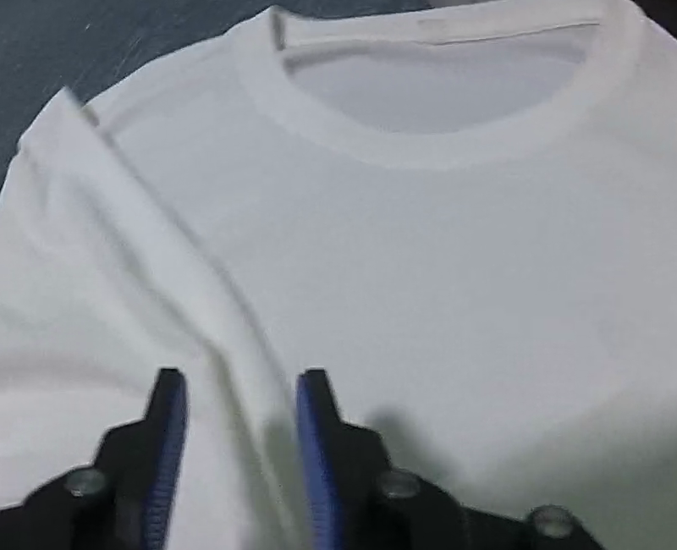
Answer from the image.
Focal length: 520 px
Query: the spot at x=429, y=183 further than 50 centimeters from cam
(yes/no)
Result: no
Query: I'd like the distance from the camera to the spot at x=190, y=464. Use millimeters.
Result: approximately 160 millimeters
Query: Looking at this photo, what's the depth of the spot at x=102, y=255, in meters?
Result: approximately 0.21 meters
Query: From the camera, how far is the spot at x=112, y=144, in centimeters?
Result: approximately 25 centimeters
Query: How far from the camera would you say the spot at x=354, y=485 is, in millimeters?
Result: approximately 83 millimeters
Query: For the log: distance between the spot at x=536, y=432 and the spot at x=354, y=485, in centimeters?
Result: approximately 9 centimeters
